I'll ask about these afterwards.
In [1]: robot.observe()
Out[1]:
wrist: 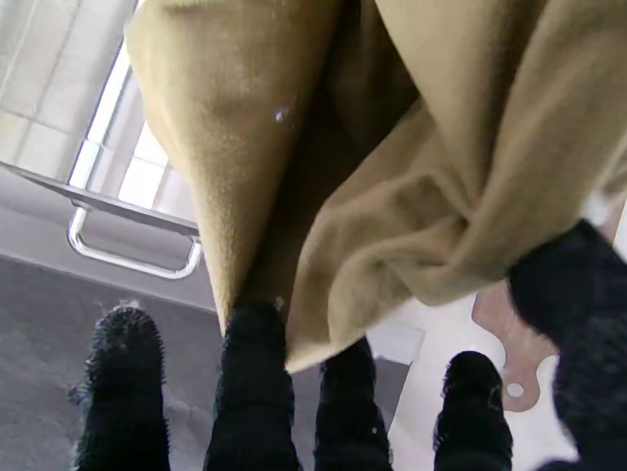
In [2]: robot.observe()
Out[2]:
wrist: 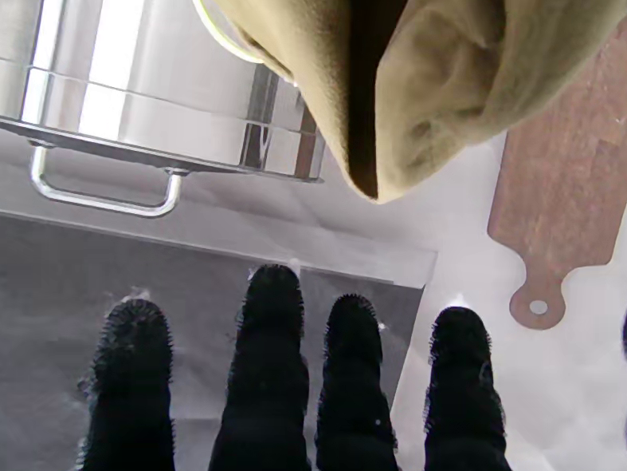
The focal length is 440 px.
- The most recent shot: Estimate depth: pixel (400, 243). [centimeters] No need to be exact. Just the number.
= 35
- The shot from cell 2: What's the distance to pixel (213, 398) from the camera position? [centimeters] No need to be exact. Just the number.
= 32
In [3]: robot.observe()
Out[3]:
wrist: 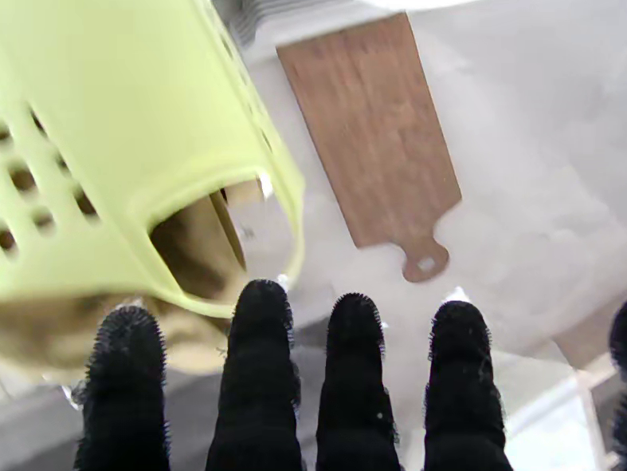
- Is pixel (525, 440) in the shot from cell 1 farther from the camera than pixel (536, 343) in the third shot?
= No
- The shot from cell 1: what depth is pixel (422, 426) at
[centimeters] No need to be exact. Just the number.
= 38
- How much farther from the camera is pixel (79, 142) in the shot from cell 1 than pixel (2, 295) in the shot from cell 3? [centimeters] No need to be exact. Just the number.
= 13
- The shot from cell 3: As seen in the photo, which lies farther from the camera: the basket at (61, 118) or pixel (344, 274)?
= pixel (344, 274)
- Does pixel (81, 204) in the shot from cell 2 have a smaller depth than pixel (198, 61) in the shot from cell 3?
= No
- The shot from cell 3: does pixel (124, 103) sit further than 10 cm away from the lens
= Yes
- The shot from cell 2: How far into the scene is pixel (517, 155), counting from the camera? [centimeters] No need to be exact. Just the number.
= 37
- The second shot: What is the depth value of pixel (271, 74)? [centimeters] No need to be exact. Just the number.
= 32
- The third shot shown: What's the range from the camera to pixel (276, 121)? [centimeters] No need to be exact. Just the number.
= 48
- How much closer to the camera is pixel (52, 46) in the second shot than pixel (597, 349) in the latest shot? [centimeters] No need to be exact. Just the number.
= 31
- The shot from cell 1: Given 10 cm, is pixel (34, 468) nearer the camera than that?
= No
